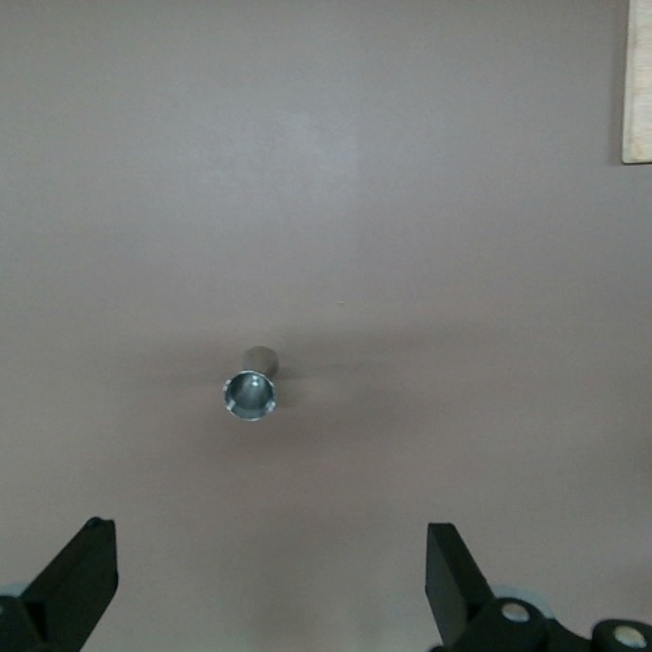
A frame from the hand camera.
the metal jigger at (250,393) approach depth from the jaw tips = 0.338 m
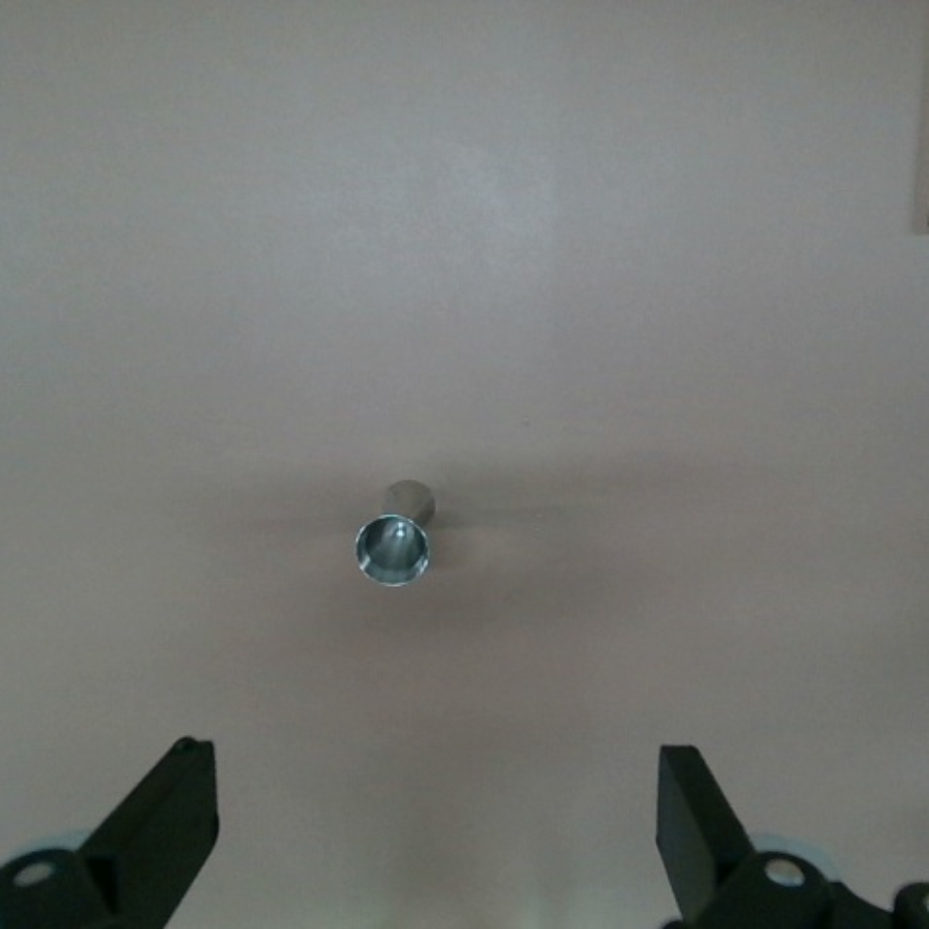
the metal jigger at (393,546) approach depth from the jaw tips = 0.336 m
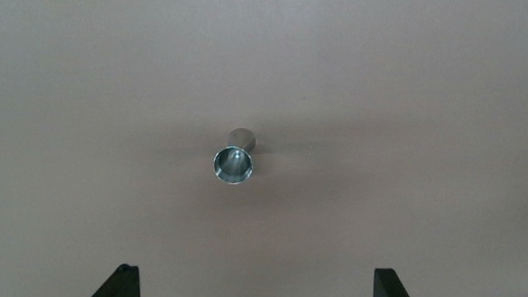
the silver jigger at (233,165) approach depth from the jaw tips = 0.336 m
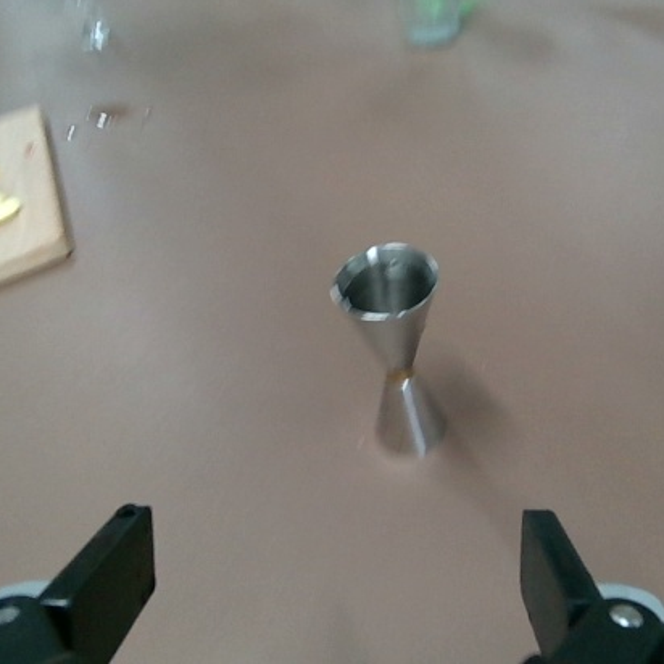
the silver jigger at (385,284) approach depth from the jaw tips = 0.142 m
